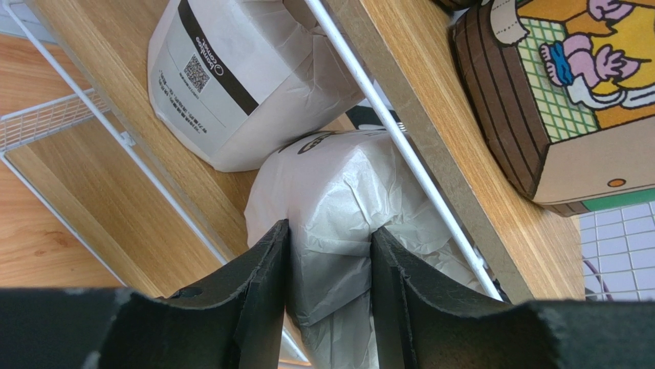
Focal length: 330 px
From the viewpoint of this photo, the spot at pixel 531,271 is twelve centimetres away.
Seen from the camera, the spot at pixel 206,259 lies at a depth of forty-four centimetres.
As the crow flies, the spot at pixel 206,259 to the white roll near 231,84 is thirty-four centimetres.
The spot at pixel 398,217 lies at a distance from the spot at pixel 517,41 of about seven centimetres.
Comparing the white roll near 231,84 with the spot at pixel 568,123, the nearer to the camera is the spot at pixel 568,123.
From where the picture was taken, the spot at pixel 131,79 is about twenty-one centimetres away.
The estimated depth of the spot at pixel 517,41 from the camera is eleven centimetres.
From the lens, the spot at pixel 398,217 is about thirteen centimetres away.
